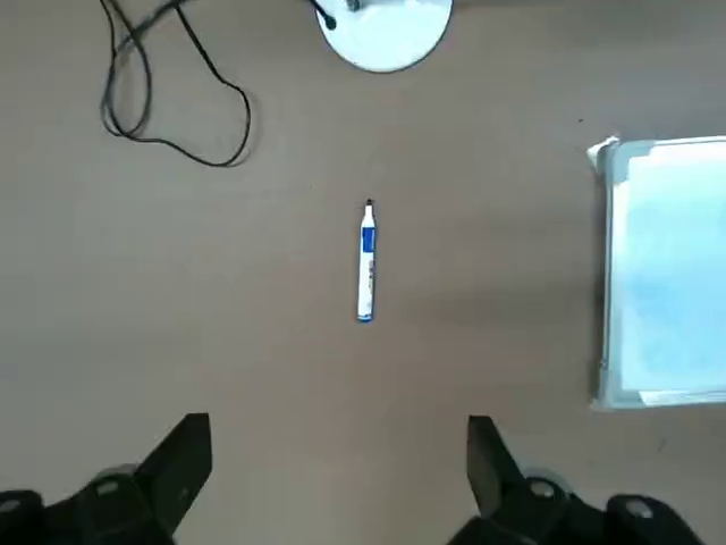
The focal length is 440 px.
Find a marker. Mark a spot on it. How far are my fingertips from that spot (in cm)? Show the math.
Where the fingertips would meet: at (341, 421), depth ~ 15.6 cm
Marker: at (365, 262), depth ~ 49.4 cm
Ahead = object depth - fingertip depth = 49.4 - 15.6 = 33.8 cm
Right of the fingertips ~ 0.9 cm
Down from the fingertips ~ -6.8 cm
Distance = sqrt(ahead**2 + right**2 + down**2) = sqrt(33.8**2 + 0.9**2 + (-6.8)**2) = 34.5 cm
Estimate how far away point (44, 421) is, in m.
0.540
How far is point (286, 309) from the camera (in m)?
0.508
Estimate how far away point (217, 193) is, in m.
0.490
